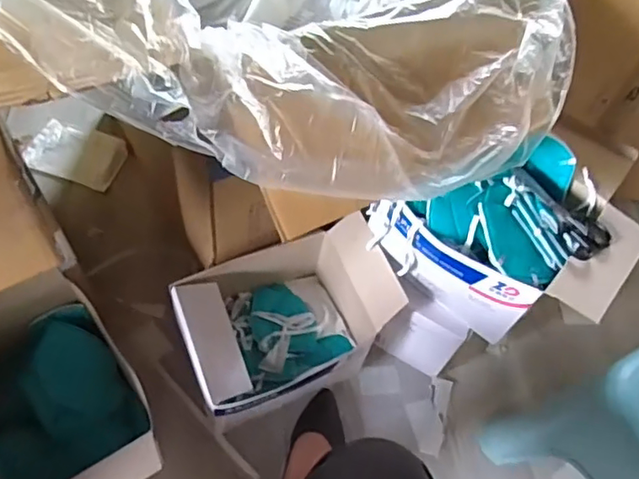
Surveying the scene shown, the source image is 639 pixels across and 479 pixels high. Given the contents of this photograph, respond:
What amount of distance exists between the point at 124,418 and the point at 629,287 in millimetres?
946

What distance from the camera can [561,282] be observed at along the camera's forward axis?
28.62 inches

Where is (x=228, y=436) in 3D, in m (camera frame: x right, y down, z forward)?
(-0.144, 0.314, 0.925)

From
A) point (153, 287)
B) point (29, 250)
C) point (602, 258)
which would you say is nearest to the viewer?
point (29, 250)

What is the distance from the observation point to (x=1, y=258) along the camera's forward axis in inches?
19.74

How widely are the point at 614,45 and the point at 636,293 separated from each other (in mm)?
474

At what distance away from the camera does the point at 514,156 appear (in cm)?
69.4

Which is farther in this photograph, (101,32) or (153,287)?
(153,287)

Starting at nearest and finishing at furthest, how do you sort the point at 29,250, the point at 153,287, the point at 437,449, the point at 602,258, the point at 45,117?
1. the point at 29,250
2. the point at 602,258
3. the point at 437,449
4. the point at 153,287
5. the point at 45,117

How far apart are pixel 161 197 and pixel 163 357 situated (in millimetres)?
314

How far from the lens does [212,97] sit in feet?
1.792

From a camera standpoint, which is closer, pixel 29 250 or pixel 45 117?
pixel 29 250

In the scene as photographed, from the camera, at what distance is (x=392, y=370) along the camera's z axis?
40.62 inches

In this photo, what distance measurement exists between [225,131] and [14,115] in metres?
0.874

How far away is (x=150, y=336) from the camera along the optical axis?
1.024 meters

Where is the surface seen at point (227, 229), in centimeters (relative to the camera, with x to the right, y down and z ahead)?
(-13.9, -1.5, 87.4)

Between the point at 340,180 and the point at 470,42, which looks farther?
the point at 470,42

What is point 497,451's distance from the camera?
0.905 meters

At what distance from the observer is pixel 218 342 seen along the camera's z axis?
83.9 cm

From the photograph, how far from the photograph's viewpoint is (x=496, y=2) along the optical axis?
68.6 cm

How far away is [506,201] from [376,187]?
0.796 feet

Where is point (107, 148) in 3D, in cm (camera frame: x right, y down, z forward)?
(-43.4, -18.5, 118.7)

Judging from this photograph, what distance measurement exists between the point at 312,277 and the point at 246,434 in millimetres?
289
